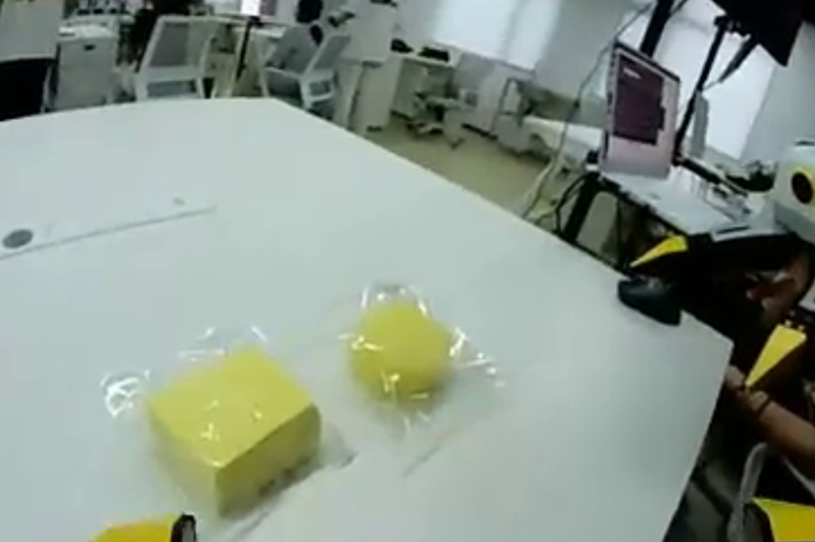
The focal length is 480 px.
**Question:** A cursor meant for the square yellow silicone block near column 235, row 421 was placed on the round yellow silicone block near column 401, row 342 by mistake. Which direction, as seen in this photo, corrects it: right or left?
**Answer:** Left.

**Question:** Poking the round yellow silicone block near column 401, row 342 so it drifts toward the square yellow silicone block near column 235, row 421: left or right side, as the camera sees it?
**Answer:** Right.

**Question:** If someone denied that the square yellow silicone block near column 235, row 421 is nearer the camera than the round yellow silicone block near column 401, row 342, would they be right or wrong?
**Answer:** Wrong.

